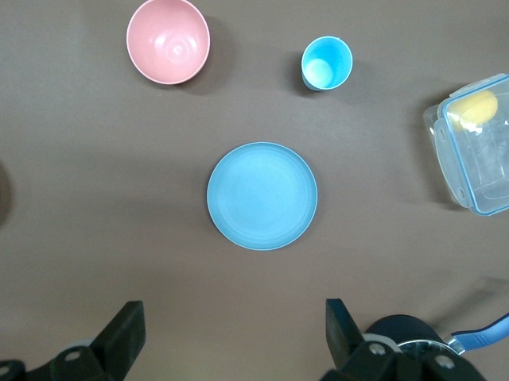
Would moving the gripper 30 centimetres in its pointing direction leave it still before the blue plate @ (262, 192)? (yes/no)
yes

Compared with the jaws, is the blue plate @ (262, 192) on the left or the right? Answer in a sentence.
Aligning the TCP with the blue plate @ (262, 192) requires a shift to the right.

